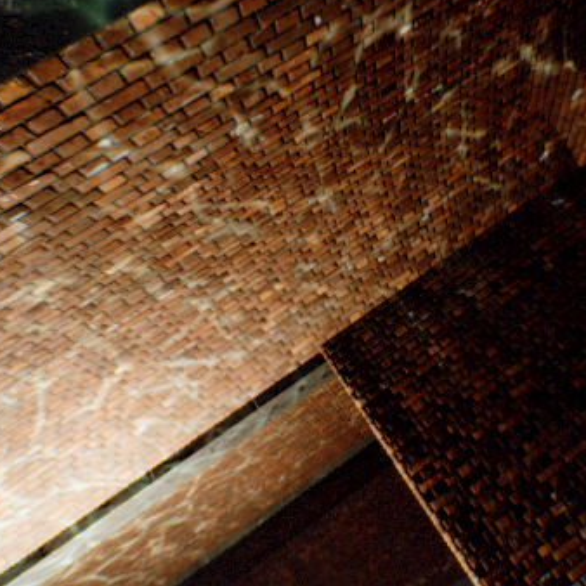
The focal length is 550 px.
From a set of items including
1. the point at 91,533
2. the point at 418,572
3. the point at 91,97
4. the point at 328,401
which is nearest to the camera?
the point at 91,97

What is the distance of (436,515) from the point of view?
5.13 metres

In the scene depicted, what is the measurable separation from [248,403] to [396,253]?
2239 millimetres

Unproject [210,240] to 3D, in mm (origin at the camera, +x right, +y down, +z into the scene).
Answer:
(-593, -410, 4257)

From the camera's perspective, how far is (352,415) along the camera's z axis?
32.2 ft

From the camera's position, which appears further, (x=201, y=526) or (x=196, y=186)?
(x=201, y=526)

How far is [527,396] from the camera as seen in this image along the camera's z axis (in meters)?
5.30

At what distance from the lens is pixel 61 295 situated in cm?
391

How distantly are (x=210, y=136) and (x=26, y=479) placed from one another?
12.3 feet

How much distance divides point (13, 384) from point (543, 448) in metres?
4.51

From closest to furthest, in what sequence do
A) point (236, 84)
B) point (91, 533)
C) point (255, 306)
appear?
1. point (236, 84)
2. point (255, 306)
3. point (91, 533)

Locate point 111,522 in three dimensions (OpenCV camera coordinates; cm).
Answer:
(-184, 238, 631)

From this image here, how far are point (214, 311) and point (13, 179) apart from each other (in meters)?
2.36

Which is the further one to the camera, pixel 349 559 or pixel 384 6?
pixel 349 559

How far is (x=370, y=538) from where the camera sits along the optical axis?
14416 mm

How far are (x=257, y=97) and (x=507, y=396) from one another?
3812mm

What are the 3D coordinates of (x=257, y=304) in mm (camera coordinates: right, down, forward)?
(-298, 88, 5202)

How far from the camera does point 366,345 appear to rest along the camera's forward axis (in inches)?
234

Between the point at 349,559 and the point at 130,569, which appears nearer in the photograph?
the point at 130,569

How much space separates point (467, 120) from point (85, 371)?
152 inches

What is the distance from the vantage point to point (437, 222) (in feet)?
18.4

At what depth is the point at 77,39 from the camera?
2133 mm

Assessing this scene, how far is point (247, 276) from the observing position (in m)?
4.85
